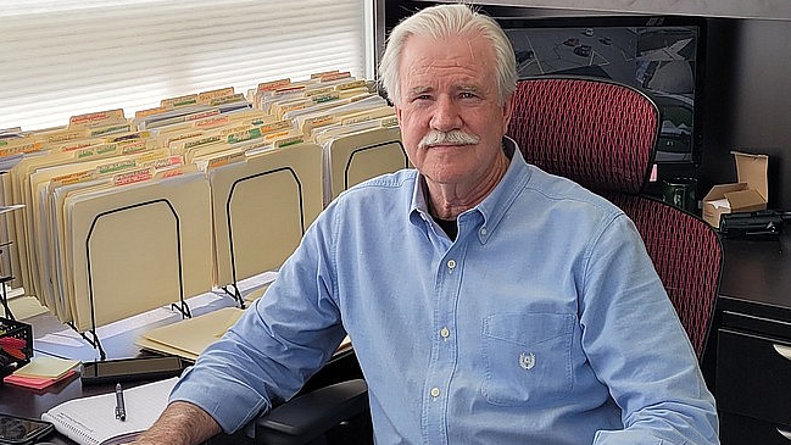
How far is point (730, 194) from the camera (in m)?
2.89
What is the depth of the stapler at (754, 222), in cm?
274.4
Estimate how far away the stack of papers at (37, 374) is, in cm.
207.2
